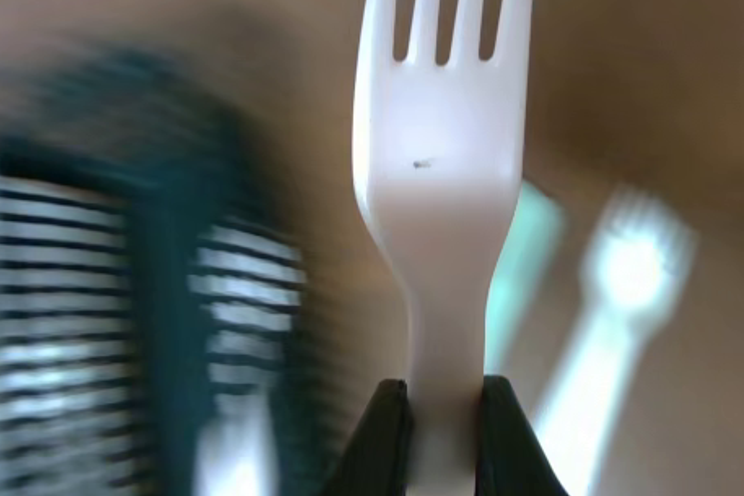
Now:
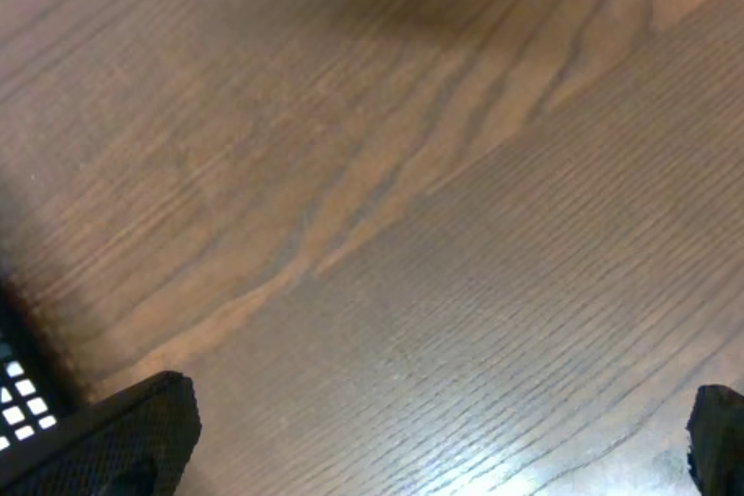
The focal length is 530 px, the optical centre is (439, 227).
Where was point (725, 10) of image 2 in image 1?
out of view
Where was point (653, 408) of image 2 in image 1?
out of view
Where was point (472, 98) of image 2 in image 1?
out of view
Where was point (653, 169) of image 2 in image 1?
out of view
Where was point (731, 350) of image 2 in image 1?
out of view
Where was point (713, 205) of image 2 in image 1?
out of view
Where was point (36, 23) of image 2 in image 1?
out of view
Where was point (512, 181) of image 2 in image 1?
out of view
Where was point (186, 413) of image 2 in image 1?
on the gripper
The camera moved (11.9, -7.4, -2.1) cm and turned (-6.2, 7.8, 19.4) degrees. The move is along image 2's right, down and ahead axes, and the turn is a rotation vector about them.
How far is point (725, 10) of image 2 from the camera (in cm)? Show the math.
Match in image 1: out of view, so can't triangulate
Depth ~ 26.7 cm
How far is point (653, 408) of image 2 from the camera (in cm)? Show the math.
Match in image 1: out of view, so can't triangulate
Depth ~ 27.4 cm
